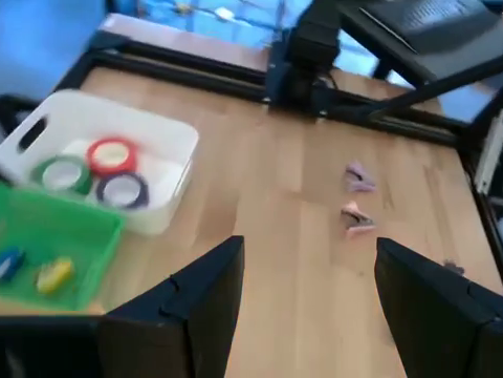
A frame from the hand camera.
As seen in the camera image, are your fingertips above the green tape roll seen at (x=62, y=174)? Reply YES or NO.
NO
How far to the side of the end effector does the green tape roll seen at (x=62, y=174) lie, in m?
left by 0.285 m
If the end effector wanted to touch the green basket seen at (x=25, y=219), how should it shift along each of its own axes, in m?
left by 0.307 m, down by 0.110 m, forward by 0.264 m
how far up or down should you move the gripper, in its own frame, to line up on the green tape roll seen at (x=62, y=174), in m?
down by 0.070 m
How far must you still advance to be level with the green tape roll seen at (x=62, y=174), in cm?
31.5 cm
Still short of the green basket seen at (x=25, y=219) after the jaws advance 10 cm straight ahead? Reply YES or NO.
YES
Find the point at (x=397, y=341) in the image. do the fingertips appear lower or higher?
higher
